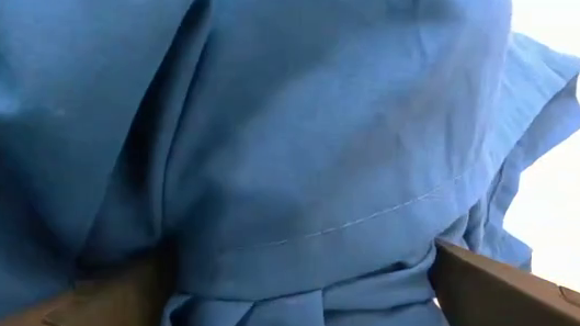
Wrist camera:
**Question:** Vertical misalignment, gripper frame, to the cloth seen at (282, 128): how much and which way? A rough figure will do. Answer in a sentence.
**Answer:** In the gripper frame, the vertical correction needed to align with the cloth seen at (282, 128) is 41 mm up.

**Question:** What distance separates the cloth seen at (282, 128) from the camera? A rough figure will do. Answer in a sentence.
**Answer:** The cloth seen at (282, 128) lies at roughly 84 mm from the camera.

